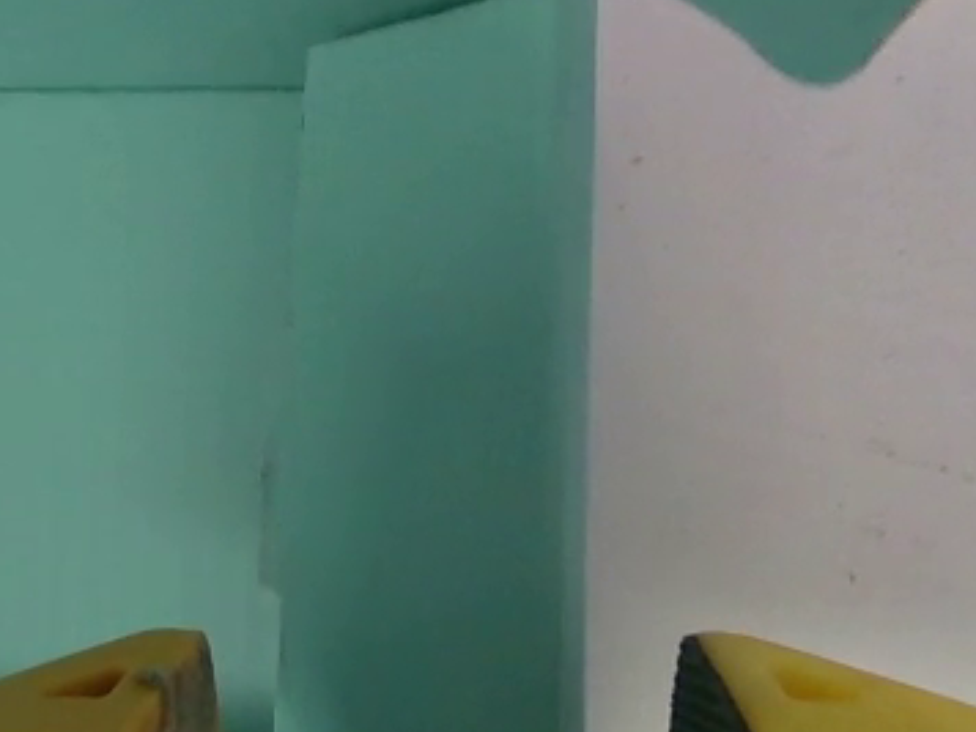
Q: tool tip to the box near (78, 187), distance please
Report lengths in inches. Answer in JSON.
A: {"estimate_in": 3.5}
